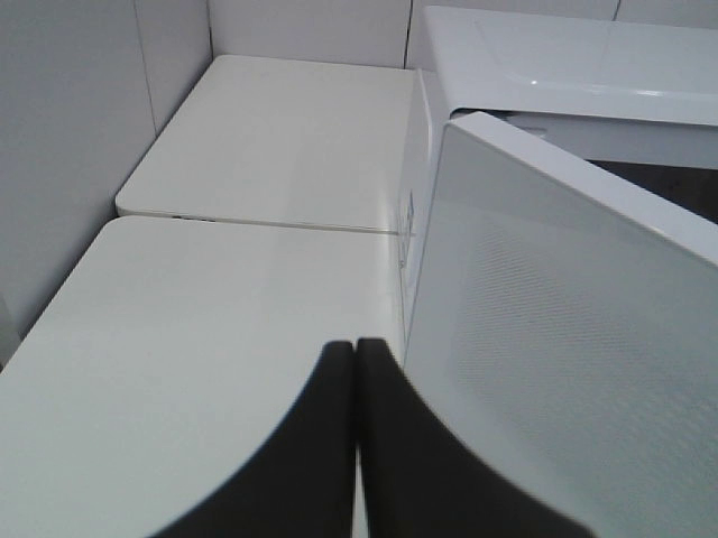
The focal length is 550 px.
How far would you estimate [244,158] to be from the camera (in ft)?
2.47

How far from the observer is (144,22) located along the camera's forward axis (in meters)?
0.71

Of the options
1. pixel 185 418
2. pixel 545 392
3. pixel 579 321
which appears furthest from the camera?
pixel 185 418

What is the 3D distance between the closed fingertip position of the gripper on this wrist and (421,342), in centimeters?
30.8

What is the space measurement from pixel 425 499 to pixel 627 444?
272 millimetres

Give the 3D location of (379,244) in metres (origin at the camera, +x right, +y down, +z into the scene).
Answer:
(0.026, 0.000, 0.621)

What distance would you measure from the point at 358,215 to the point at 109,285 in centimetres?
28.0

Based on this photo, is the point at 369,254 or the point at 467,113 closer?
the point at 467,113

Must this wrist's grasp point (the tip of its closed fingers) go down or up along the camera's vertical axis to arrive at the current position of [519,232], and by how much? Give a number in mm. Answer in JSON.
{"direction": "up", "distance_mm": 38}

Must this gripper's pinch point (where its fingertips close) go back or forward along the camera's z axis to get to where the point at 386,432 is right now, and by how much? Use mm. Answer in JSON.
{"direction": "back", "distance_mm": 39}

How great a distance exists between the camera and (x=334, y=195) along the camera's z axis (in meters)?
0.69

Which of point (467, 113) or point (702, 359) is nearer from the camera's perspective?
point (702, 359)

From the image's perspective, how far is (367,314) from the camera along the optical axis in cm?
53.4

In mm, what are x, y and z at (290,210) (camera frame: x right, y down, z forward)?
(-80, -42, 664)

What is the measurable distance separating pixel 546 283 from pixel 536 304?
0.02 metres

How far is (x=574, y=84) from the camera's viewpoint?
0.37 meters

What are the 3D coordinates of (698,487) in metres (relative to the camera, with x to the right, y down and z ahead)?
(0.161, 0.114, 0.263)

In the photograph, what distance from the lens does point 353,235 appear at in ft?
2.07

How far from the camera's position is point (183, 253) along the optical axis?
0.59 m

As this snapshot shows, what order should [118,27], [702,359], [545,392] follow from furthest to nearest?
1. [118,27]
2. [545,392]
3. [702,359]

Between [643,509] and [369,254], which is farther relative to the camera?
[369,254]

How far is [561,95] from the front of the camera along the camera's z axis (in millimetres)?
352

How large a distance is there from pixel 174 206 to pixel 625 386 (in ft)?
1.72

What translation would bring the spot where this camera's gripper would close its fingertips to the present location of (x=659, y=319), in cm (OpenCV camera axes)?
(13.5, 0.2, 12.9)

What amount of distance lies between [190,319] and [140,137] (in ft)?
1.05

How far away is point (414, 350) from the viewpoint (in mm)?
433

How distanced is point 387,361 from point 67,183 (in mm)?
543
